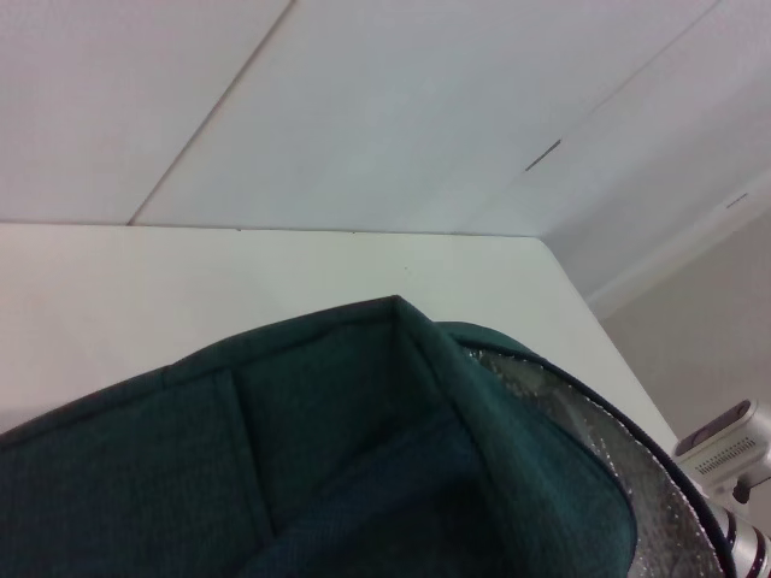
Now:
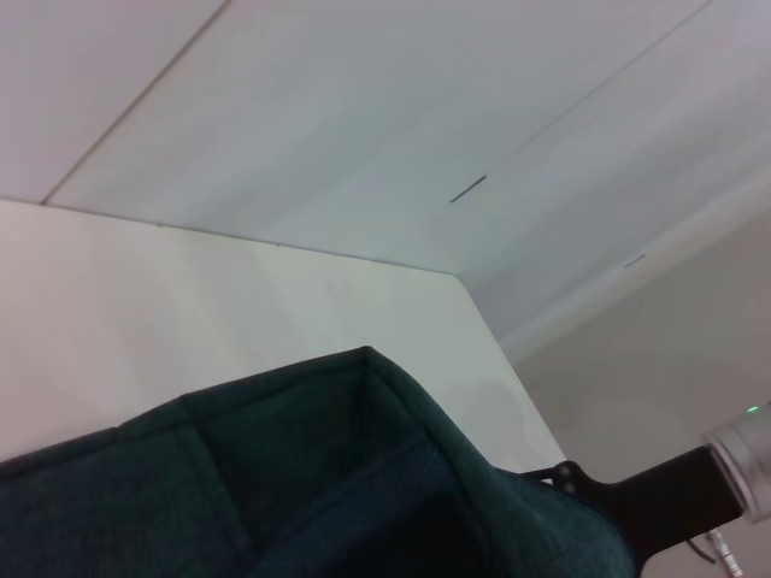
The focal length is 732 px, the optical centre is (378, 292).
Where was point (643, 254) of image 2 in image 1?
[744, 193]
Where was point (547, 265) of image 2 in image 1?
[637, 216]
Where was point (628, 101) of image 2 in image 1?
[710, 49]
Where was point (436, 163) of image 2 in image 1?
[506, 136]
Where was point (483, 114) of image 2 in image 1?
[551, 84]
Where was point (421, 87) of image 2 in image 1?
[481, 69]
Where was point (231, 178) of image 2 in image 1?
[300, 178]
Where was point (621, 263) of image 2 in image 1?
[719, 204]
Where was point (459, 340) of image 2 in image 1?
[544, 305]
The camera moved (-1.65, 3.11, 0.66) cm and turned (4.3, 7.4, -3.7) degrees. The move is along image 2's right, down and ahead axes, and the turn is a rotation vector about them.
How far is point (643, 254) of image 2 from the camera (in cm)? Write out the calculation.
Match in image 1: (744, 193)
Lens distortion: small
Without the rotation = (744, 193) rotated by (-4.3, -7.4, 3.7) degrees = (634, 272)
Parallax in y = 272 - 254 = 18 px
Pixels from centre = 272 - 292 = -20 px
Depth = (focal length * move down - pixels from centre * move ahead) / parallax = (732 * 3.11 - (-20) * 0.66) / 18 = (2276.52 - (-13.2)) / 18 = 2289.72 / 18 = 127.2 cm
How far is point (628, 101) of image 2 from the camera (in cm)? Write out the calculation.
Match in image 1: (710, 49)
Lens distortion: small
Without the rotation = (710, 49) rotated by (-4.3, -7.4, 3.7) degrees = (608, 136)
Parallax in y = 136 - 101 = 35 px
Pixels from centre = 136 - 292 = -156 px
Depth = (focal length * move down - pixels from centre * move ahead) / parallax = (732 * 3.11 - (-156) * 0.66) / 35 = (2276.52 - (-102.96)) / 35 = 2379.48 / 35 = 68.0 cm
